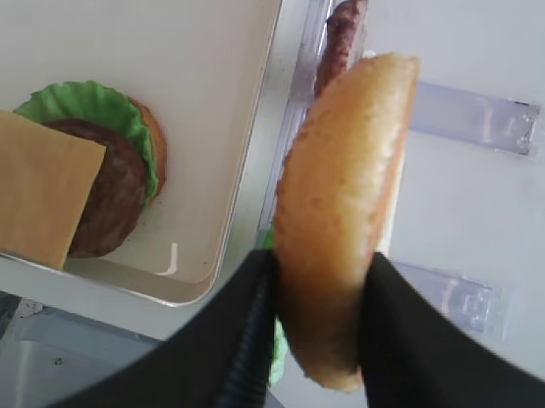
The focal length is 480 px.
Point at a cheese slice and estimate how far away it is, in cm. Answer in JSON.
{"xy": [49, 166], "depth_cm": 31.2}
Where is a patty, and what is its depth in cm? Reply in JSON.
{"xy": [114, 205], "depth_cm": 31.7}
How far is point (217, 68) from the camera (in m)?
0.35
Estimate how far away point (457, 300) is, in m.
0.33
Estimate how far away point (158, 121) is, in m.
0.36
